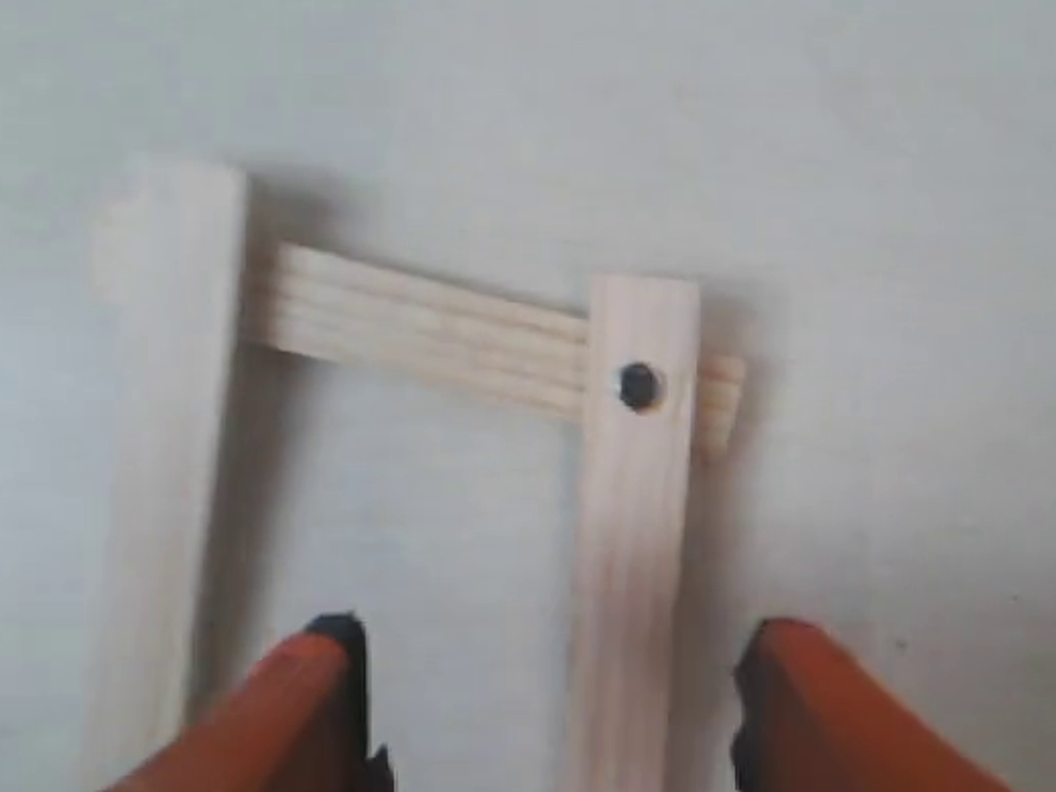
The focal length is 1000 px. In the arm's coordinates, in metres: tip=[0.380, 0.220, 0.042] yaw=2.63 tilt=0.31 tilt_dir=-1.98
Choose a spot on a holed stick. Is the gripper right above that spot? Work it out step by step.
Holed stick: pixel (632, 589)
Spot straight below the gripper: (569, 598)
Gap right in the image ≈ 0.011 m
Gap up in the image ≈ 0.001 m
Image right, in the arm's axes = (cos(yaw), sin(yaw)) = (cos(2.63), sin(2.63)) = (-0.872, 0.490)
Image up, in the arm's axes = (-sin(yaw), cos(yaw)) = (-0.490, -0.872)
Move = gap right · image right + gap up · image up = 0.011 · (-0.872, 0.490) + 0.001 · (-0.490, -0.872) = (-0.010, 0.005) m
Target = tip + move = (0.380, 0.220) + (-0.010, 0.005) = (0.370, 0.225) m
Length of the move = √((-0.010)² + 0.005²) = 0.011 m
Lined up (within 0.02 m)? 0.011 < 0.02, so yes
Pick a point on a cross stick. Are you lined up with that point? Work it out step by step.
Cross stick: pixel (431, 330)
Spot straight below the gripper: (569, 598)
Gap right in the image ≈ -0.024 m
Gap up in the image ≈ 0.045 m
Image right, in the arm's axes = (cos(yaw), sin(yaw)) = (cos(2.63), sin(2.63)) = (-0.872, 0.490)
Image up, in the arm's axes = (-sin(yaw), cos(yaw)) = (-0.490, -0.872)
Move = gap right · image right + gap up · image up = -0.024 · (-0.872, 0.490) + 0.045 · (-0.490, -0.872) = (-0.001, -0.051) m
Target = tip + move = (0.380, 0.220) + (-0.001, -0.051) = (0.379, 0.169) m
Length of the move = √((-0.001)² + (-0.051)²) = 0.051 m
Lined up (within 0.02 m)? 0.051 ≥ 0.02, so no
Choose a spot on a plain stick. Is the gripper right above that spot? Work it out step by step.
Plain stick: pixel (167, 445)
Spot straight below the gripper: (569, 598)
Gap right in the image ≈ -0.067 m
Gap up in the image ≈ 0.024 m
Image right, in the arm's axes = (cos(yaw), sin(yaw)) = (cos(2.63), sin(2.63)) = (-0.872, 0.490)
Image up, in the arm's axes = (-sin(yaw), cos(yaw)) = (-0.490, -0.872)
Move = gap right · image right + gap up · image up = -0.067 · (-0.872, 0.490) + 0.024 · (-0.490, -0.872) = (0.047, -0.054) m
Target = tip + move = (0.380, 0.220) + (0.047, -0.054) = (0.427, 0.166) m
Length of the move = √(0.047² + (-0.054)²) = 0.072 m
Lined up (within 0.02 m)? 0.072 ≥ 0.02, so no
